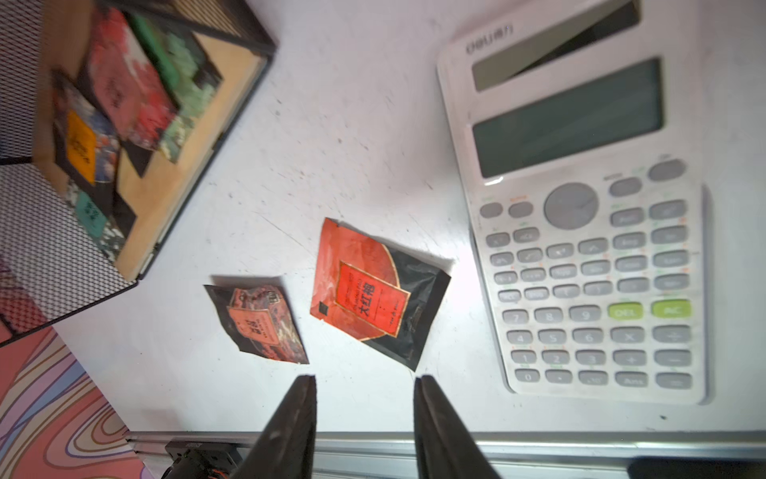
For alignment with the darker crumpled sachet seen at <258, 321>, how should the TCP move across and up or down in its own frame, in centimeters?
Left by 10.0 cm, then down by 7.8 cm
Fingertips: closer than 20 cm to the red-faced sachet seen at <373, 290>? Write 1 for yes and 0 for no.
1
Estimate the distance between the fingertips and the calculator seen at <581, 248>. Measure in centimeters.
Around 10.9 cm
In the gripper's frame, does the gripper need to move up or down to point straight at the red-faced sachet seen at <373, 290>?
Down
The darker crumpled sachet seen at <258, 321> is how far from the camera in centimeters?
Around 23.6 cm
